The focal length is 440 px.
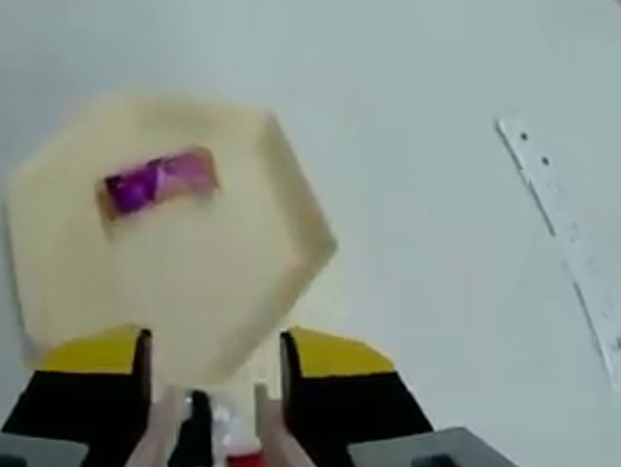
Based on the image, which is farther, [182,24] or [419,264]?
[182,24]

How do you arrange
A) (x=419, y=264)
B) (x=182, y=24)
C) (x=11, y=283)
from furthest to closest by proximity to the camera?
(x=182, y=24), (x=419, y=264), (x=11, y=283)

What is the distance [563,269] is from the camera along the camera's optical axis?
14.40 inches

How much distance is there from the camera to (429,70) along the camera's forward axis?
0.427 metres

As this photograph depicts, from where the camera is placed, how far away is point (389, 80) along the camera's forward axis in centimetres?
40.5

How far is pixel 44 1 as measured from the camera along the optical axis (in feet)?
1.157

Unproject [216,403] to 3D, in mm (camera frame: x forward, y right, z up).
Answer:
(261, -53, -108)

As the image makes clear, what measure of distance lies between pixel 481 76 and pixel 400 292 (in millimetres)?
272

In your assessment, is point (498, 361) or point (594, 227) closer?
point (498, 361)

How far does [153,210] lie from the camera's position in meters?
0.293

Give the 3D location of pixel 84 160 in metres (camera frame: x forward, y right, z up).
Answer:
(0.285, -0.161, 0.049)

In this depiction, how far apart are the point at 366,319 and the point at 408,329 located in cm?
3.3

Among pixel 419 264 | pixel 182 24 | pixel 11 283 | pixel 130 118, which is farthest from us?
pixel 182 24

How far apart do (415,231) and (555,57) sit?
376 mm

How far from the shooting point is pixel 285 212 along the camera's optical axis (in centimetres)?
31.2

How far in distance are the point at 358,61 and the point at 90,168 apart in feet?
0.876

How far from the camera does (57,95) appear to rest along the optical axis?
1.032 ft

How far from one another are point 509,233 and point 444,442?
13.12 inches

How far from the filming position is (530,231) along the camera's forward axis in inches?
14.67

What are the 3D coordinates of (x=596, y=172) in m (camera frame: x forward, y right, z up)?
(0.430, 0.332, 0.047)

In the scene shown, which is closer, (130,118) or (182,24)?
(130,118)

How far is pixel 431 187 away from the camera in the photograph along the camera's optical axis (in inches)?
14.38

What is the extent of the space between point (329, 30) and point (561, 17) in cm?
43.6
